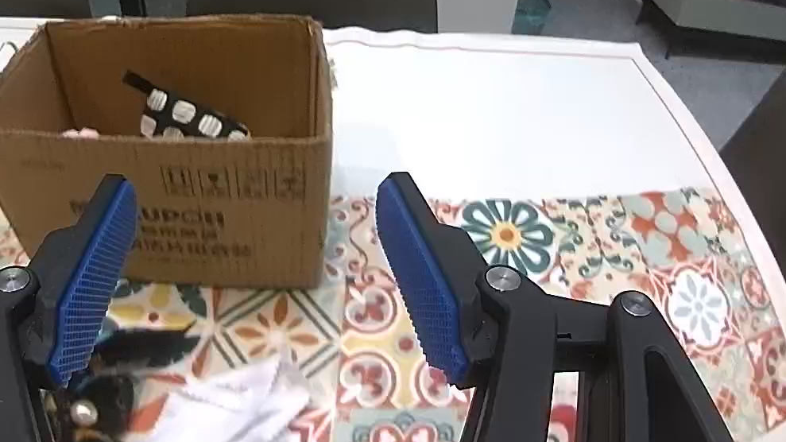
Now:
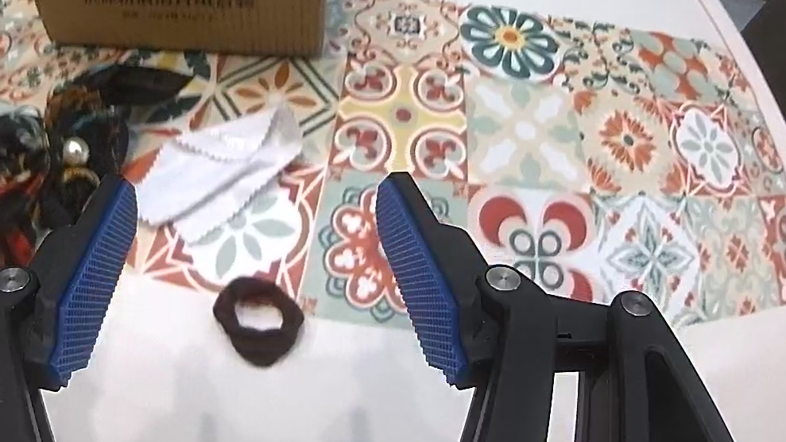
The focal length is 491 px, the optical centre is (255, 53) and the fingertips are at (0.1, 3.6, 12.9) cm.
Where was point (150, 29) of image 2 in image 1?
[140, 267]
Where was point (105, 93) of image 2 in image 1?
[105, 354]
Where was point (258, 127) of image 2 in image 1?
[264, 376]
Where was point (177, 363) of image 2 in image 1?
out of view
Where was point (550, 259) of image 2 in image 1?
out of view
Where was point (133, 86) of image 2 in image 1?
[134, 346]
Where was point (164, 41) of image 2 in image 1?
[154, 275]
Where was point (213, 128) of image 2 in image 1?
[219, 376]
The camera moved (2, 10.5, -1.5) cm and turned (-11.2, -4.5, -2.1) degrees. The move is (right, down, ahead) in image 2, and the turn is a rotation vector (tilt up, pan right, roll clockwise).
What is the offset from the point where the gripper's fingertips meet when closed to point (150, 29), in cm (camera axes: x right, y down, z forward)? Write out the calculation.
In image 1: (140, 267)
Lens distortion: too large to triangulate
Depth by eye ≈ 37.3 cm
Right of the camera = (x - centre x) · depth / focal length = (150 - 255) · 37.3 / 491 = -8.0 cm
Down from the camera = (y - centre y) · depth / focal length = (29 - 53) · 37.3 / 491 = -1.8 cm
Offset = (right, down, depth) - fingertips = (-8.0, -1.8, 37.3) - (0.1, 3.6, 12.9) = (-8.1, -5.4, 24.4) cm
If I closed now, would that point be between the fingertips? no
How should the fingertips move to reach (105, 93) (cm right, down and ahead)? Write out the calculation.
In image 1: (105, 354)
Lens distortion: too large to triangulate
Depth by eye ≈ 30.4 cm
Right of the camera ≈ -9.6 cm
Down from the camera ≈ 2.6 cm
Offset = (right, down, depth) - fingertips = (-9.6, 2.6, 30.4) - (0.1, 3.6, 12.9) = (-9.7, -1.0, 17.5) cm
If I closed now, would that point be between the fingertips? no
